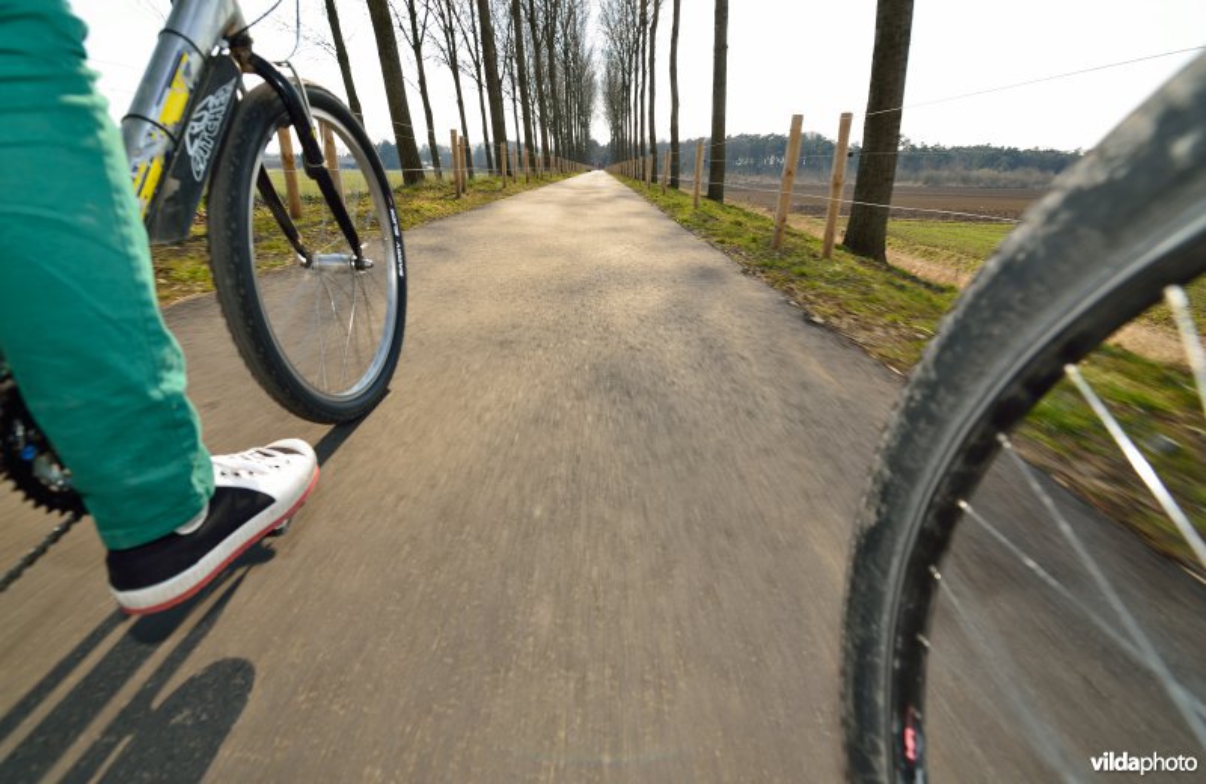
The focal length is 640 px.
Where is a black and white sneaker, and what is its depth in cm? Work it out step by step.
Position in the image: (217, 526)
Endpoints: (121, 605), (312, 450)
Size in the image = sqrt((312 - 121)**2 + (605 - 450)**2) = 246 px
True size ~ 28.1 cm
Depth = focal length * true size / size in the image = 640 * 28.1 / 246 = 73.1 cm
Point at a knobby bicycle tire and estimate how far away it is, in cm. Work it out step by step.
Position in the image: (299, 287)
Endpoints: (266, 85), (338, 419)
Size in the image = sqrt((338 - 266)**2 + (419 - 85)**2) = 342 px
True size ~ 68.5 cm
Depth = focal length * true size / size in the image = 640 * 68.5 / 342 = 128.2 cm
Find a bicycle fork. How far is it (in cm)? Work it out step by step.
Position in the image: (309, 166)
Endpoints: (258, 55), (336, 260)
Size in the image = sqrt((336 - 258)**2 + (260 - 55)**2) = 219 px
True size ~ 38.3 cm
Depth = focal length * true size / size in the image = 640 * 38.3 / 219 = 111.9 cm
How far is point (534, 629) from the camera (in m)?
0.74
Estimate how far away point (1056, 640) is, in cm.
73.2
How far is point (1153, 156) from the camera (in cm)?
40.8
